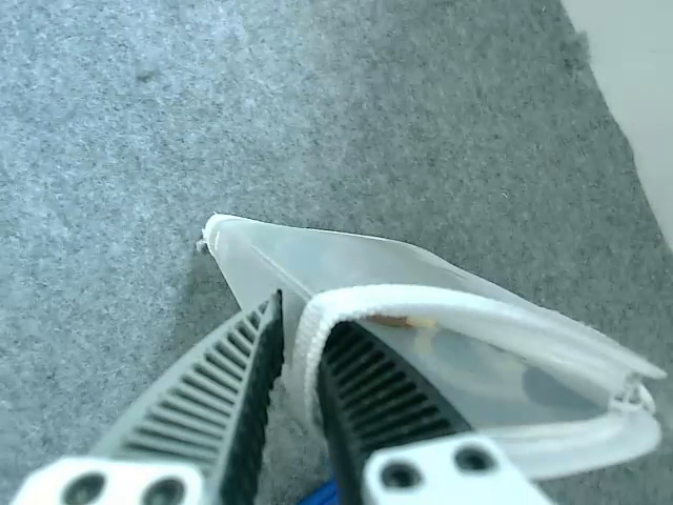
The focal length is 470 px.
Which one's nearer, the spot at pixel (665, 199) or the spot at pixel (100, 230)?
The spot at pixel (100, 230)
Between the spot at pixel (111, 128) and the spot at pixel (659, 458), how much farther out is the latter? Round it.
About 4 inches
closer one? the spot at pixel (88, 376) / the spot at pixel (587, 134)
The spot at pixel (88, 376)
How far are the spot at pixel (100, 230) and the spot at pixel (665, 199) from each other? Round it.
About 17 inches
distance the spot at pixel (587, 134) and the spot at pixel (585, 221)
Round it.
About 3 inches
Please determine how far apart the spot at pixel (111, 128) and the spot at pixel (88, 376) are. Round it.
About 6 inches
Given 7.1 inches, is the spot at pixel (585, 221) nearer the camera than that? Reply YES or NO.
NO
